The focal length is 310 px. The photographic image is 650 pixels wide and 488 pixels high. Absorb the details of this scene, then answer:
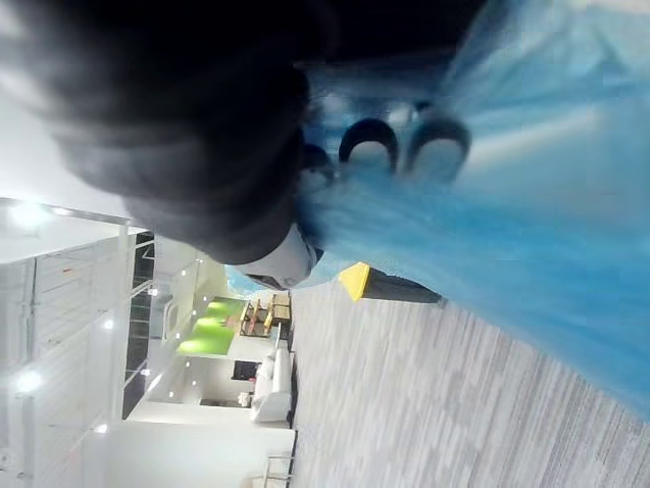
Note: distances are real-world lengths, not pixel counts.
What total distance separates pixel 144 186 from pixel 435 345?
4.331 ft

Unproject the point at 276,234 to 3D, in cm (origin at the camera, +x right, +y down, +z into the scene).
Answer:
(-1.4, -0.3, 8.7)

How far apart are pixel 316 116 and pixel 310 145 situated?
11mm

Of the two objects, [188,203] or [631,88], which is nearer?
[188,203]

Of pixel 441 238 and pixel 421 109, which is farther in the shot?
pixel 441 238

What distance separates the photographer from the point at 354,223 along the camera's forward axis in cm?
16.8

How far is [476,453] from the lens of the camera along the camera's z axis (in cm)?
94.4

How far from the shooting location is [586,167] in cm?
10.7

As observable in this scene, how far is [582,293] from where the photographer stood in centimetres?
12.1

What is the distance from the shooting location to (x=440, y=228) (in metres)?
0.146

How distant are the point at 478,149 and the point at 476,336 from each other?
1.069 meters

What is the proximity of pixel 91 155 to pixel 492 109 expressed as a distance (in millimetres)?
97

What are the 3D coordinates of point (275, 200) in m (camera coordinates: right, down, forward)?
(-0.012, -0.011, 0.075)

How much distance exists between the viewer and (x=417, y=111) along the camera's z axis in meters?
0.087

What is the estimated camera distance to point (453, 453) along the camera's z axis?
1.015 m

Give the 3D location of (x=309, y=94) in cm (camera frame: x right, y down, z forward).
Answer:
(-0.4, -3.6, 7.6)

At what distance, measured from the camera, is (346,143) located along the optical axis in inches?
4.05

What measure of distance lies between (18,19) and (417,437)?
1.465 metres

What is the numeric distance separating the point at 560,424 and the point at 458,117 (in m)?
0.984

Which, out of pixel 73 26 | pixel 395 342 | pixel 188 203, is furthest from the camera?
pixel 395 342

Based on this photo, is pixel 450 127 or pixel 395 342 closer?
pixel 450 127

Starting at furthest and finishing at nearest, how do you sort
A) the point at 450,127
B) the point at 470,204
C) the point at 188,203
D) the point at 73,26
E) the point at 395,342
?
the point at 395,342, the point at 470,204, the point at 450,127, the point at 188,203, the point at 73,26

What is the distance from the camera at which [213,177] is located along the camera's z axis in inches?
2.43
